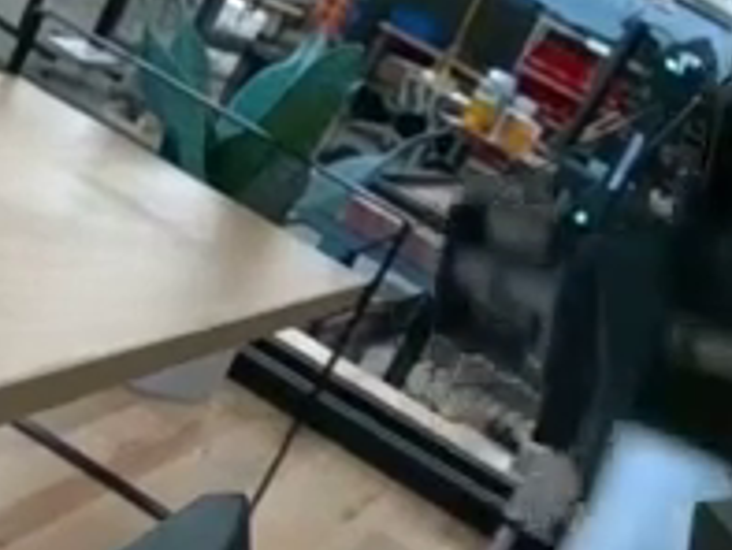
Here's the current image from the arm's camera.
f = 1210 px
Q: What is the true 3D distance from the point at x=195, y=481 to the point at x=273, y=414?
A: 14.7 cm
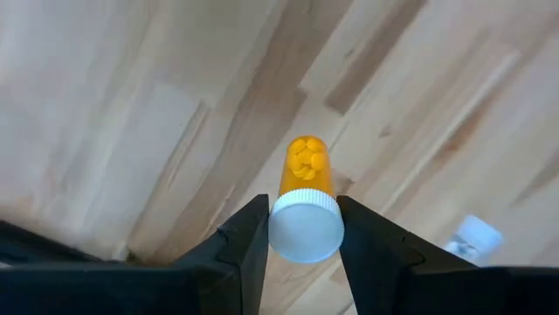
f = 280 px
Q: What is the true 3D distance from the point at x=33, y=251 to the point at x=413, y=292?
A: 27.9 cm
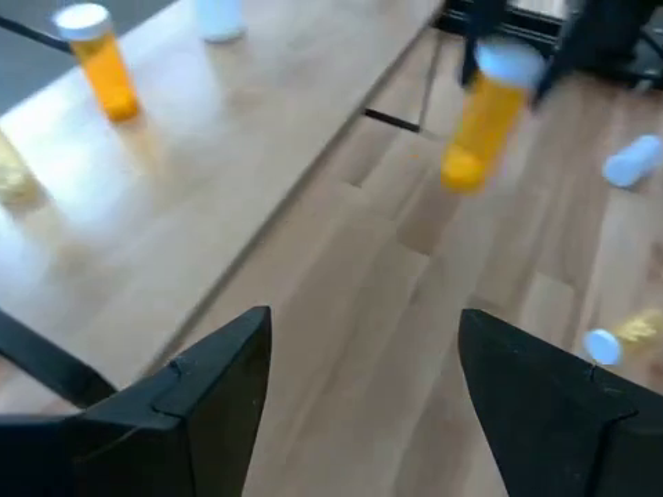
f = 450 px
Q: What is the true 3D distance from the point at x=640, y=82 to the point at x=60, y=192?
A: 62.6 cm
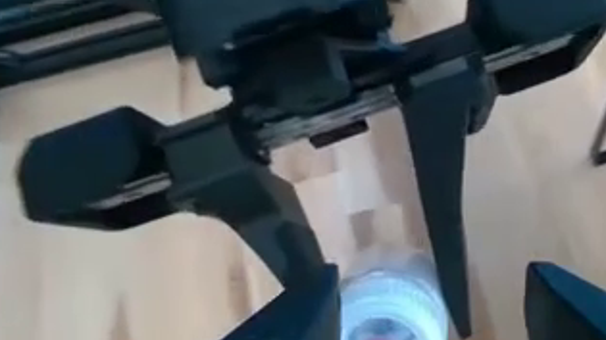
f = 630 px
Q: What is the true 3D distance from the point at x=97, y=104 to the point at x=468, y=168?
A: 35.5 cm
